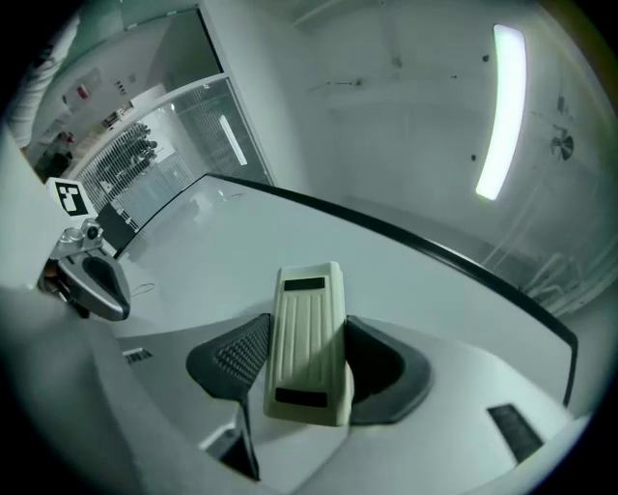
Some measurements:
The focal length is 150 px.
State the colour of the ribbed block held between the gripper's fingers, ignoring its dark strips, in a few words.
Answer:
pale cream or off-white
Give me the depth of pixel x=370, y=182.
Answer:
Pixel x=370, y=182 sits about 216.1 centimetres away.
distance from camera to pixel x=265, y=127?
Answer:
The camera is 124.3 centimetres from pixel x=265, y=127.
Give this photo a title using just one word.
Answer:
Gripped
Which is nearer in depth, pixel x=214, y=240 or the eraser located at x=310, y=378?
Answer:
It looks like the eraser located at x=310, y=378 is nearer.
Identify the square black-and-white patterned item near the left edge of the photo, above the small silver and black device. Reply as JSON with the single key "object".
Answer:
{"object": "fiducial marker"}
